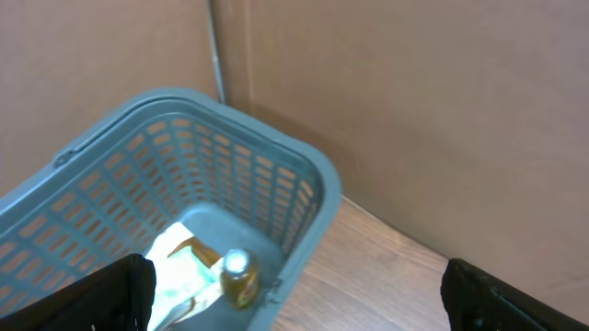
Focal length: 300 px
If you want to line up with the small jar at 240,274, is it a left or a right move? Left.
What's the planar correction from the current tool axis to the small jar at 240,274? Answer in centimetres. Left by 6.7cm, then down by 20.7cm.
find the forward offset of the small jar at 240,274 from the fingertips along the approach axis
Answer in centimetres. 19.8cm.
